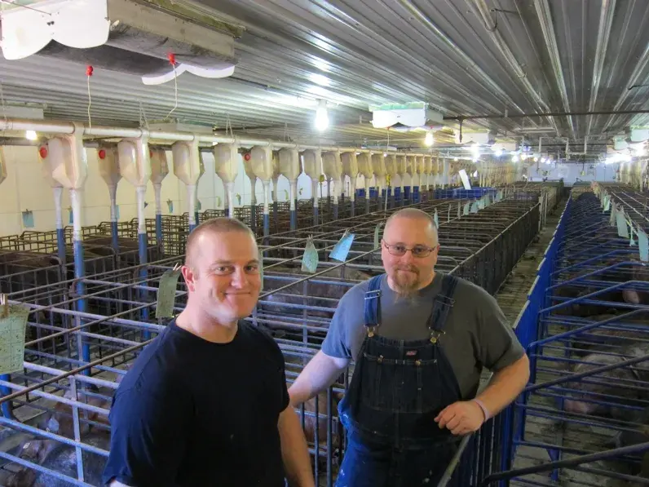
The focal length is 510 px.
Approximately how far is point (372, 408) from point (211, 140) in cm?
781

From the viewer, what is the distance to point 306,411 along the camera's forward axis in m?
4.73

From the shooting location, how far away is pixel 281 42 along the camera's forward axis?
4926 millimetres

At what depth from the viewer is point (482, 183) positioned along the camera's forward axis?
3733cm

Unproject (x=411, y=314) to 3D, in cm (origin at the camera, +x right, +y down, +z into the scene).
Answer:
(42, 35, 250)

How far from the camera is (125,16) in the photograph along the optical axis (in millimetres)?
2942

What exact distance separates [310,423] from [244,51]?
3.80 m

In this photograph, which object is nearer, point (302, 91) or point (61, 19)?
point (61, 19)

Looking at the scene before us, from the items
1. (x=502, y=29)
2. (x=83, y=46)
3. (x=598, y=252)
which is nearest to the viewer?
(x=83, y=46)

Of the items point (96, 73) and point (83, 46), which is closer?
point (83, 46)

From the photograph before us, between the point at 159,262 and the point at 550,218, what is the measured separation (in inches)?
974

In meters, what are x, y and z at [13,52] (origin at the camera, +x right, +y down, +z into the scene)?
(-2.04, -1.25, 3.36)

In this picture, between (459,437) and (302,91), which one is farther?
(302,91)

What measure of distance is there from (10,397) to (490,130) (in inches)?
590

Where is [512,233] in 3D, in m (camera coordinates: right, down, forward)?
(4.33, -0.23, 11.81)

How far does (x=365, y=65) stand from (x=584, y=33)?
238 centimetres

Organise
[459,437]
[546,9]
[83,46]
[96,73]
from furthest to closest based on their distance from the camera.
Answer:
[96,73]
[546,9]
[83,46]
[459,437]

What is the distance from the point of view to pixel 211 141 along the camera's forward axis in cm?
956

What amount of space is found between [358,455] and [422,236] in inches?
44.8

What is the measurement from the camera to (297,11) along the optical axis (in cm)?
407

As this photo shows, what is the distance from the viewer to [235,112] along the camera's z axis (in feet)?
35.2

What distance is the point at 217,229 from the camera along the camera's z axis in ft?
6.33

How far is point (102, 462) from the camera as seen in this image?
412 cm
